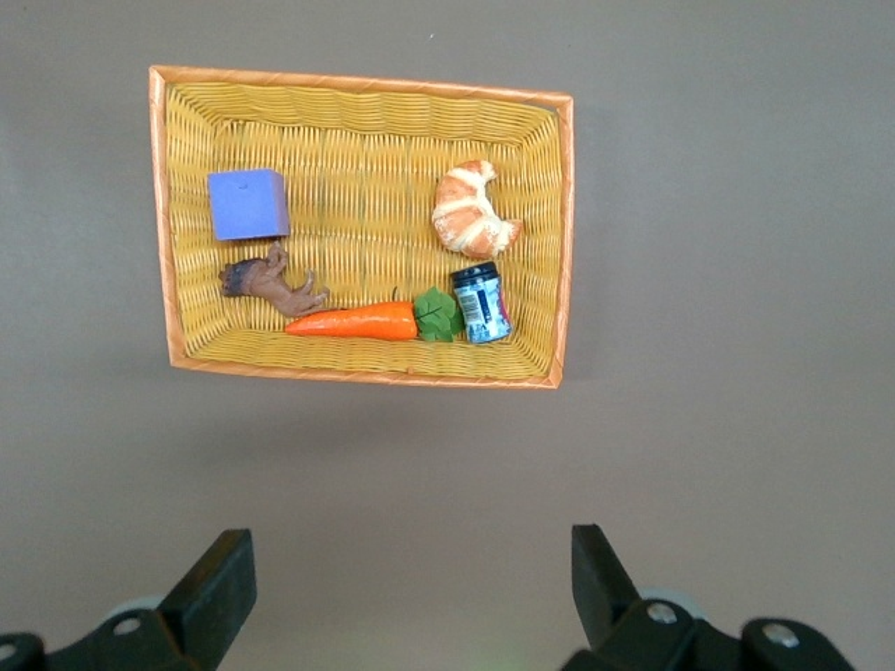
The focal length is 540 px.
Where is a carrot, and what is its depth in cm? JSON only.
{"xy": [389, 320], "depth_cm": 56.0}
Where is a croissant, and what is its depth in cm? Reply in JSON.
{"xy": [467, 224], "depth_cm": 53.4}
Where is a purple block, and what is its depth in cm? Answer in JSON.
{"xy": [246, 196], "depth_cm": 50.8}
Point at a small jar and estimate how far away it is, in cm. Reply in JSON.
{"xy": [477, 285], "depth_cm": 54.6}
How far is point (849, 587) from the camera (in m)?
0.65
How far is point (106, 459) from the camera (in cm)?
60.2
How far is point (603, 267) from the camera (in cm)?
58.9
